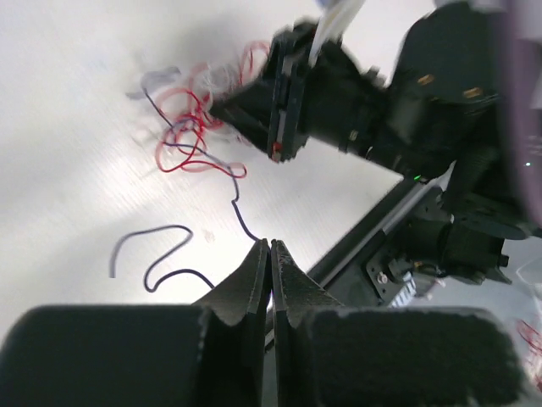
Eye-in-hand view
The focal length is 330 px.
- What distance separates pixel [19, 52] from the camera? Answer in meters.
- 0.272 m
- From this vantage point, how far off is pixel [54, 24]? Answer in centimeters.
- 28.3 cm
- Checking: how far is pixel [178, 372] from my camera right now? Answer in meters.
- 0.030 m
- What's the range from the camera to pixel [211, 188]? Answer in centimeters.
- 35.6 cm
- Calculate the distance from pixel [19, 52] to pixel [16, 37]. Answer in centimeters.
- 1.2 cm
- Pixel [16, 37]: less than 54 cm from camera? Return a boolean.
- True
